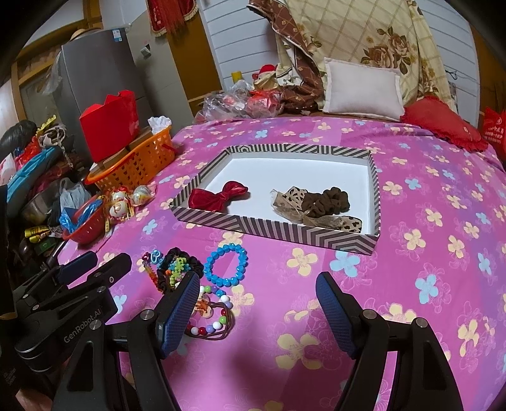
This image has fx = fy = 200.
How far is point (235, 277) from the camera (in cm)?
22.5
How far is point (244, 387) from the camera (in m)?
0.137
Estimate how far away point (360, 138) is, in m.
0.420
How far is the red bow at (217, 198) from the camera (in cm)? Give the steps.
Actual span ≈ 10.2 cm
Edges: (188, 204), (247, 192)
Span in pixels = √((247 - 188)² + (204 - 192)²) = 60 px
Depth = focal length × actual span / span in pixels = 200 × 10.2 / 60 = 34.0 cm
